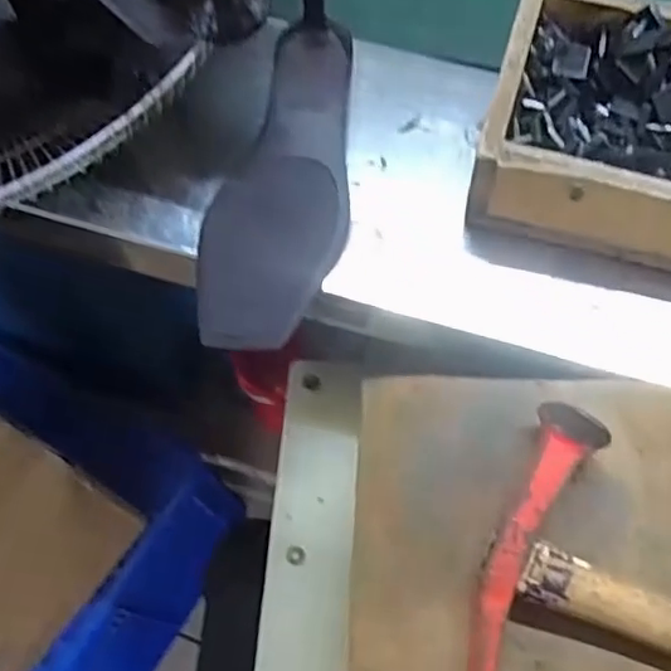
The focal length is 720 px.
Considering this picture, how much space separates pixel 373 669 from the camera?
318 millimetres

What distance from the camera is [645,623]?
0.297 metres

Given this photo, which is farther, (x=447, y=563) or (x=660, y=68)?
(x=660, y=68)

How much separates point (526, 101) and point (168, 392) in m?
0.631

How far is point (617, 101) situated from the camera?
0.442 metres

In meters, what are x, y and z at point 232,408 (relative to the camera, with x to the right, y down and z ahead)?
(-0.144, 0.103, 1.013)

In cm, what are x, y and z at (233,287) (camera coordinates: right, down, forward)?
(-6.1, -2.8, 44.0)

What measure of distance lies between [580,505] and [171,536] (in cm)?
69.9

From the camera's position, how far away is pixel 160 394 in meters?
0.932

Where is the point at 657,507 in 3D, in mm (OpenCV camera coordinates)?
(156, 83, 332)

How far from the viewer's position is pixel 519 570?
12.03 inches

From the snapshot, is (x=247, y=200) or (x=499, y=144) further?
(x=247, y=200)

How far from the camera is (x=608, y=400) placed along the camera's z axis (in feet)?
1.194

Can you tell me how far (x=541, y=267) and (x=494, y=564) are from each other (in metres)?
0.212

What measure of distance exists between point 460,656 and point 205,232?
283mm

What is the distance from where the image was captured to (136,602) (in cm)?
90.8

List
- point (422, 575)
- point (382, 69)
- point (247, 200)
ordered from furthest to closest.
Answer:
point (382, 69)
point (247, 200)
point (422, 575)

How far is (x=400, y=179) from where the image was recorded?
1.543 ft

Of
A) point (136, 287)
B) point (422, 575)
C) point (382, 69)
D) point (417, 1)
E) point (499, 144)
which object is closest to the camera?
point (422, 575)

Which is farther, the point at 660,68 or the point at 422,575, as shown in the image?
the point at 660,68

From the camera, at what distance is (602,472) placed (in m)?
0.345

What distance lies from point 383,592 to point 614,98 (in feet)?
1.069

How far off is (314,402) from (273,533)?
0.099m
